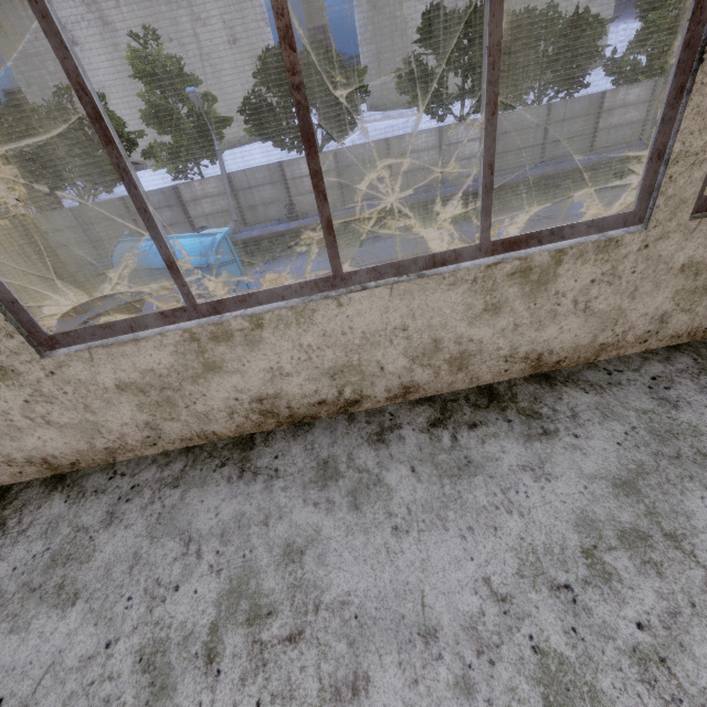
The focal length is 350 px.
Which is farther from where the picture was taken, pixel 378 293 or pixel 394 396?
pixel 394 396

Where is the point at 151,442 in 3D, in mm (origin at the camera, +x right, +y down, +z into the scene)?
(-1226, 541, 2150)

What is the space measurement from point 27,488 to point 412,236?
55.8 ft

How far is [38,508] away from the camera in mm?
2027

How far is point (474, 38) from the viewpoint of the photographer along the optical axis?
1703 cm

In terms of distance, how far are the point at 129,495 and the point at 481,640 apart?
187 centimetres

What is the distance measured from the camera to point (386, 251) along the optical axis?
1628cm

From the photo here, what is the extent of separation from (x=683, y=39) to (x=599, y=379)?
1528 mm

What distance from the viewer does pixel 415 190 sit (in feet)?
61.6

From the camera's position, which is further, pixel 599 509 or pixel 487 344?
pixel 487 344

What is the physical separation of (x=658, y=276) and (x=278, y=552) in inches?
92.9

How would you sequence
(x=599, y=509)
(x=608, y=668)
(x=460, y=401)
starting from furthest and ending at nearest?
(x=460, y=401), (x=599, y=509), (x=608, y=668)

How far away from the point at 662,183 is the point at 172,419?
2728 millimetres

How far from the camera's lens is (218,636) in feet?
4.51

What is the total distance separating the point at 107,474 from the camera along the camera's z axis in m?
2.14

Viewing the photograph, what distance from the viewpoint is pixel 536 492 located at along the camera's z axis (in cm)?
161

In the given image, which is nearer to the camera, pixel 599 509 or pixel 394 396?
pixel 599 509

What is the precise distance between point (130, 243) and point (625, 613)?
17.8 meters

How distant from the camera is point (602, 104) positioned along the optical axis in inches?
742

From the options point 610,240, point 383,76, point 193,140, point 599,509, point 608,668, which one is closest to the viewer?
point 608,668

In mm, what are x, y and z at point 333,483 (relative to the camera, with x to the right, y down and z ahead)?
(-105, 670, 1824)

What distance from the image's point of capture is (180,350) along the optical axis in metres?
1.80

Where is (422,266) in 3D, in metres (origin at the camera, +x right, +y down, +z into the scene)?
(0.33, -0.42, 1.71)
